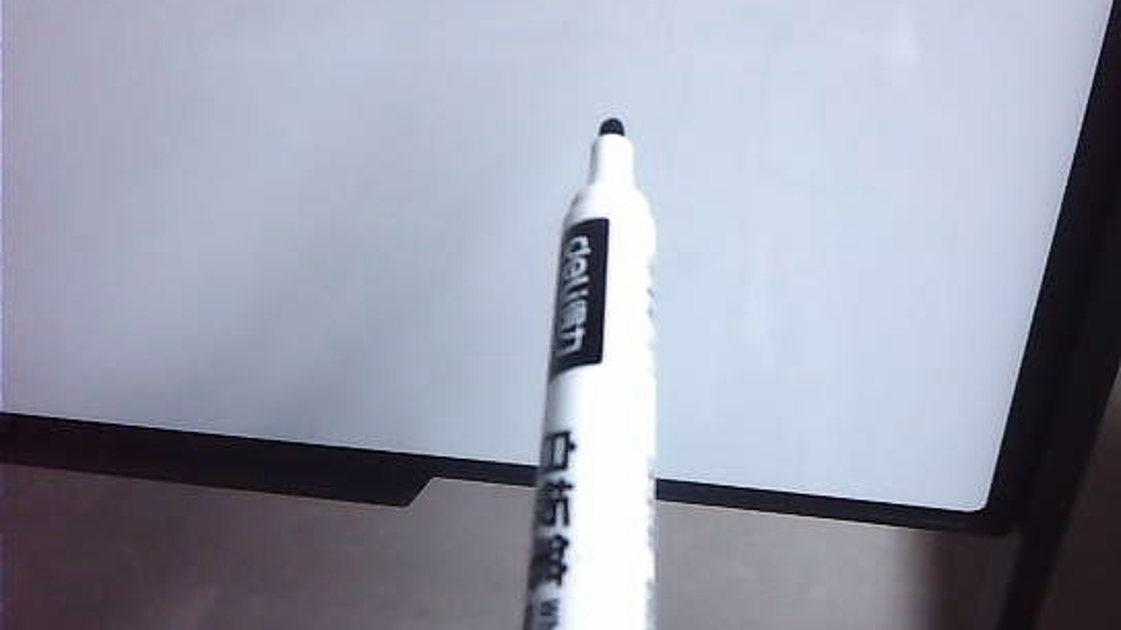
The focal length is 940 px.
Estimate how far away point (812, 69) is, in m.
0.38
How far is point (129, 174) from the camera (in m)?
0.45
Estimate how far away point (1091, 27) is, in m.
0.35
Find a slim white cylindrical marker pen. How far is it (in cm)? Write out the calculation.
Position in the image: (593, 560)
Edge pixels: (539, 472), (654, 484)
Span in pixels = sqrt((654 - 539)^2 + (484 - 472)^2) = 116 px
True span: about 1.4 cm
Distance = focal length * true span / span in pixels = 940 * 1.4 / 116 = 11.3 cm
